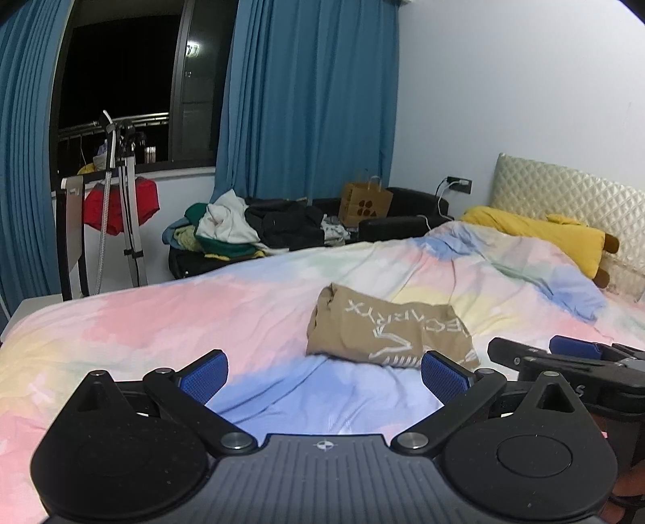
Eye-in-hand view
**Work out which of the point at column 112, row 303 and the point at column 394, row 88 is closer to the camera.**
the point at column 112, row 303

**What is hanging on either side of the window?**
Long blue curtains hang on either side of the window.

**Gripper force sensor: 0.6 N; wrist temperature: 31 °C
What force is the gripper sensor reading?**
The gripper force sensor reads 0.6 N.

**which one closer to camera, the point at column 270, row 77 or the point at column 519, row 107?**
the point at column 519, row 107

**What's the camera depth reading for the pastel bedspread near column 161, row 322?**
0.55 metres

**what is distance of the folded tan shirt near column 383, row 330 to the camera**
0.56 metres

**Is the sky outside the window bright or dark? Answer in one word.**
Dark

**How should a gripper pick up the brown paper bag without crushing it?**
Lift gently by the handles

